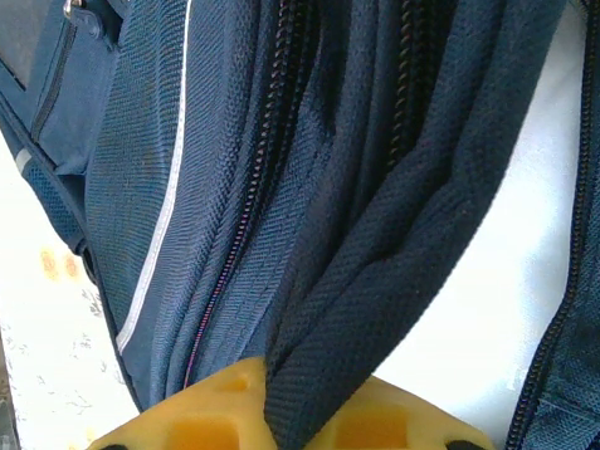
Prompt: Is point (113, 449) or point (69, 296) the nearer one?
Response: Point (113, 449)

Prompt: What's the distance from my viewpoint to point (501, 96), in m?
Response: 0.074 metres

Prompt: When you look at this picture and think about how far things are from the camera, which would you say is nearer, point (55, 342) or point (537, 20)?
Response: Point (537, 20)

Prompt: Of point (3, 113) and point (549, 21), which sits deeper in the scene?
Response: Point (3, 113)

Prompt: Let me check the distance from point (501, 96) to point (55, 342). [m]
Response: 0.484 metres

